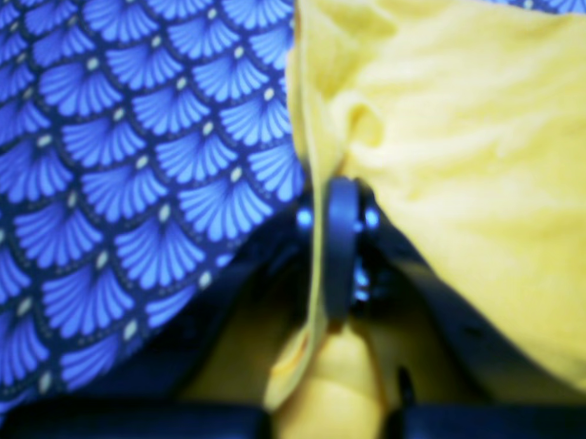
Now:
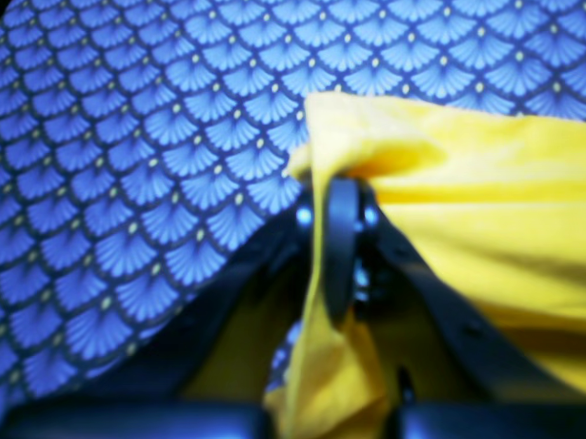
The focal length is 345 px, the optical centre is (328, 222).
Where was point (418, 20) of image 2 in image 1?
out of view
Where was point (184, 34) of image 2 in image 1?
out of view
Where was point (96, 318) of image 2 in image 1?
out of view
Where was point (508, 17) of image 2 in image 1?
out of view
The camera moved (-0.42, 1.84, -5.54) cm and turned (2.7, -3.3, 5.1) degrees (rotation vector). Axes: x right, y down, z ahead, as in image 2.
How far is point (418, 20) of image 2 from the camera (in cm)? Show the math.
Same point in image 1: out of view, so can't triangulate
Estimated depth ≈ 20.6 cm
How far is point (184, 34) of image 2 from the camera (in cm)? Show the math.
Same point in image 1: out of view, so can't triangulate
Estimated depth ≈ 23.2 cm
